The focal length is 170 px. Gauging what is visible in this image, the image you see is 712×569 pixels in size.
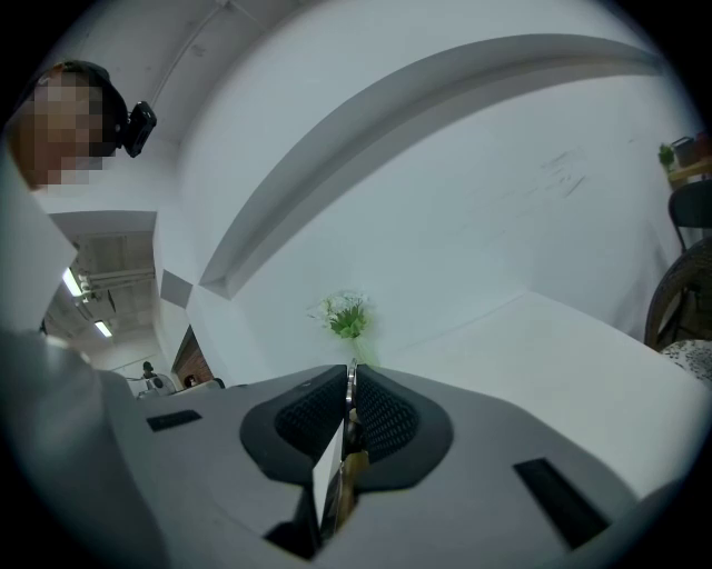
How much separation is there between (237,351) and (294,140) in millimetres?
1082

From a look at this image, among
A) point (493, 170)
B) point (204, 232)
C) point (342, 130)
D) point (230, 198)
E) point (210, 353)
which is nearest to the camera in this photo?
point (493, 170)

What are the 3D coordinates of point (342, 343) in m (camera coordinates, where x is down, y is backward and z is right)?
(0.242, -0.643, -0.055)

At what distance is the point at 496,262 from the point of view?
1.316 ft

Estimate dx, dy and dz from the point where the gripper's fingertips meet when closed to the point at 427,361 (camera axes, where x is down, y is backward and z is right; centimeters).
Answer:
(20.1, -38.2, 23.8)

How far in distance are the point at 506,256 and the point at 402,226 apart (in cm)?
32.7

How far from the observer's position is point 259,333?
2.814ft

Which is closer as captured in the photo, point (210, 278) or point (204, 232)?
point (204, 232)

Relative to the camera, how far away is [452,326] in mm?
474

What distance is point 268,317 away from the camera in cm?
79.9

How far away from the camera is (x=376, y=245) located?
1.756 ft

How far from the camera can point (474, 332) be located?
0.424 m

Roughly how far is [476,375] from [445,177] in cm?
62.8

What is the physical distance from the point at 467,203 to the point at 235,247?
1007 mm

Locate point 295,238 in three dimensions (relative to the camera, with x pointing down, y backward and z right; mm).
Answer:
(-186, -663, -251)

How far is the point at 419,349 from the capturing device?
505 millimetres

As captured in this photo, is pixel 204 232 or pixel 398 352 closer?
pixel 398 352

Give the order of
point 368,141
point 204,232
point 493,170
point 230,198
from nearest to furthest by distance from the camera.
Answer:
point 493,170 → point 368,141 → point 230,198 → point 204,232

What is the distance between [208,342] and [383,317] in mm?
1096

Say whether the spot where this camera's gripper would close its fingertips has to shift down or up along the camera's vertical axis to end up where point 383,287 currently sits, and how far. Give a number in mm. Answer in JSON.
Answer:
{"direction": "up", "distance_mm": 39}

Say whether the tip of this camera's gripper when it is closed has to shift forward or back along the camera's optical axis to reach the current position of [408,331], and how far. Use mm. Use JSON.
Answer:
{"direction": "forward", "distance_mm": 424}

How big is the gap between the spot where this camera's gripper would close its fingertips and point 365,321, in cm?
41.4

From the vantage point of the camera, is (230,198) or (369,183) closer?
(369,183)

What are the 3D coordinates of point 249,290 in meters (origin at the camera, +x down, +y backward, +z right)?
(0.041, -0.840, -0.587)

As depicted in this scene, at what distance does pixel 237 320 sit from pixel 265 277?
17.12 inches

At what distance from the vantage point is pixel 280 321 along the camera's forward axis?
2.508ft

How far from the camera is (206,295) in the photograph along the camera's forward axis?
848 mm
